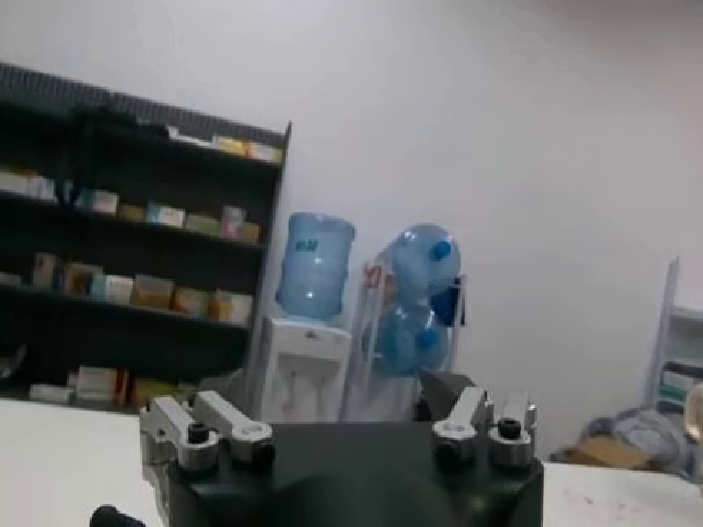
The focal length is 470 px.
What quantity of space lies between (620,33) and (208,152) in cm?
216.3

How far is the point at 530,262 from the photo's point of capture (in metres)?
2.340

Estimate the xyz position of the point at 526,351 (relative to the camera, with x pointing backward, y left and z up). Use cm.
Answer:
(-233.1, -83.2, -42.3)

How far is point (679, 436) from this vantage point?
2361 millimetres

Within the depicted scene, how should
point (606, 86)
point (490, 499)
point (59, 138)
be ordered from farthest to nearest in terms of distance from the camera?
point (606, 86) → point (59, 138) → point (490, 499)

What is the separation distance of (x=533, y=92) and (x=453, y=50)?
1.471ft

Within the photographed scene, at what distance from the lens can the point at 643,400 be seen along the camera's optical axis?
252.2cm

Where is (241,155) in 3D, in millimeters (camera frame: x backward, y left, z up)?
(-1713, 407, 396)

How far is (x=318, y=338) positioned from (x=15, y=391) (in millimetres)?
1077

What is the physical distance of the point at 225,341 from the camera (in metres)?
1.908

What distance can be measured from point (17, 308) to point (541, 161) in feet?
7.811

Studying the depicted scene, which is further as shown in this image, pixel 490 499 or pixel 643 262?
pixel 643 262

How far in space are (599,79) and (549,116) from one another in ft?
1.153

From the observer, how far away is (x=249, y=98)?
197.3cm

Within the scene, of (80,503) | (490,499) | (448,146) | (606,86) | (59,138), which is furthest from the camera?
(606,86)

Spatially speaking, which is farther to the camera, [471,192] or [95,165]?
[471,192]

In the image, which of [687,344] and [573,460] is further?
[687,344]

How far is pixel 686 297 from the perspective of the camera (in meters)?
2.602

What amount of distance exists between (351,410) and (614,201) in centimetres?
167.7

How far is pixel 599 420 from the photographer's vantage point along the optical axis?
241.8 cm

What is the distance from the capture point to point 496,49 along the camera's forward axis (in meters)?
2.295

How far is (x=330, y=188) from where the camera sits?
2067 millimetres

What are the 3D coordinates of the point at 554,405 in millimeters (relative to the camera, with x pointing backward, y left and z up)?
(-2368, -984, -694)
